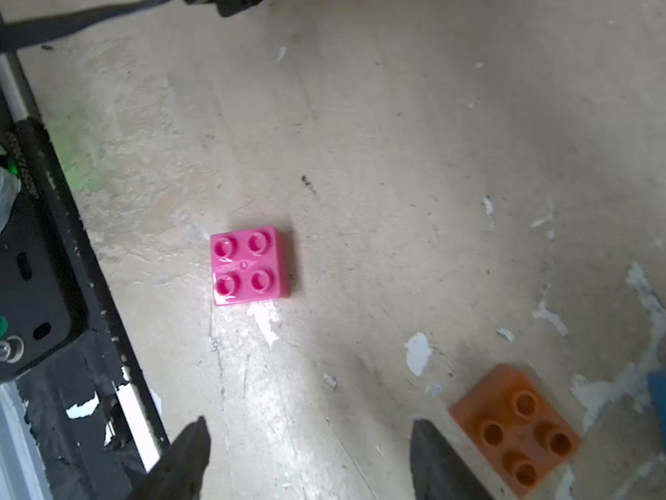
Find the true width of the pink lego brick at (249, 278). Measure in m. 0.033 meters
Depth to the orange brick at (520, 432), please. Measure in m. 0.131 meters
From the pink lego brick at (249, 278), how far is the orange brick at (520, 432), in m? 0.122 meters
